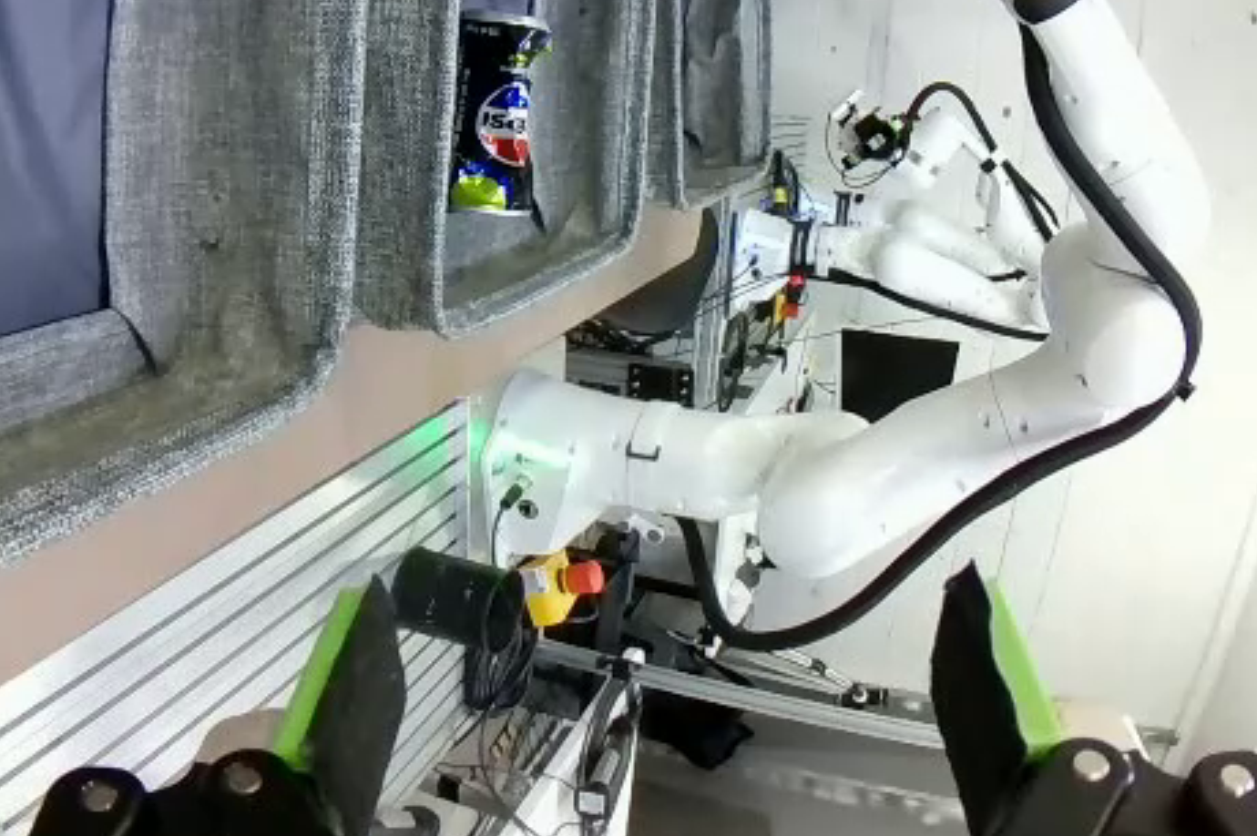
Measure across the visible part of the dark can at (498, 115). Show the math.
Physical size ≈ 10.9 cm
Edge pixels: (492, 214), (505, 15)
Size in pixels = √((505 − 492)² + (214 − 15)²) = 199 px
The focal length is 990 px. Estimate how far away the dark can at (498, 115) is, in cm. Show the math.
Distance from the camera = focal length × physical size ÷ size in pixels = 990 × 10.9 ÷ 199 = 54.2 cm
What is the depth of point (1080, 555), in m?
3.518
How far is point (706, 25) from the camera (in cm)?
94.0
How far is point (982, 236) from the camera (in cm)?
218.0
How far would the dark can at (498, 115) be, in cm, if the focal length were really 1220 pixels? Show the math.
Distance from the camera = focal length × physical size ÷ size in pixels = 1220 × 10.9 ÷ 199 = 66.8 cm
